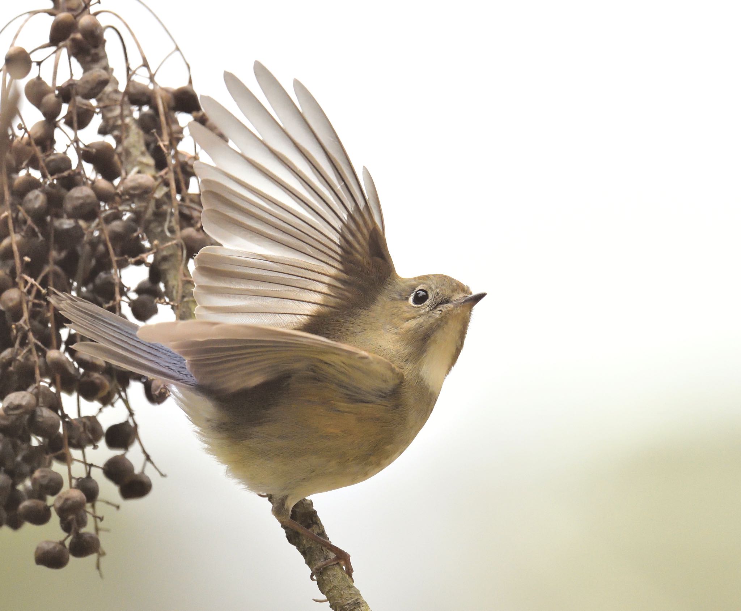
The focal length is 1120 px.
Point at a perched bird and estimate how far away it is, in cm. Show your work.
Location: (291, 311)
Edge pixels: (258, 63), (350, 574)
Apparent size = sqrt((350 - 258)^2 + (574 - 63)^2) = 519 px
Real size: about 14.8 cm
Depth = focal length * real size / apparent size = 1120 * 14.8 / 519 = 31.9 cm
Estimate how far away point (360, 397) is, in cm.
31.2
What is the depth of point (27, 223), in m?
0.31
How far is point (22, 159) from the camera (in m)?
0.31
